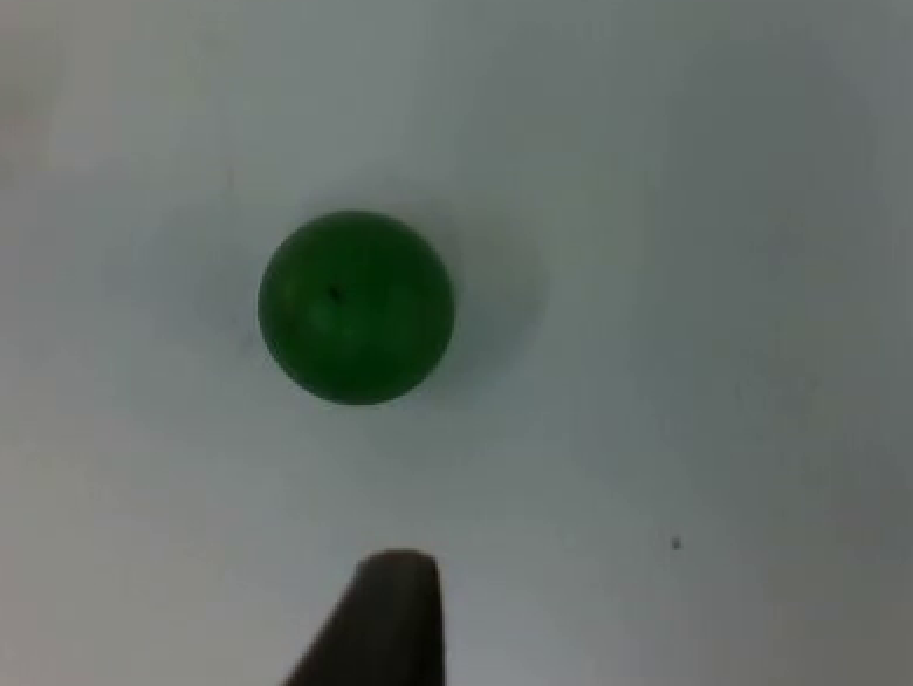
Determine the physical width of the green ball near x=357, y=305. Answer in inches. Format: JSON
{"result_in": 1.7}
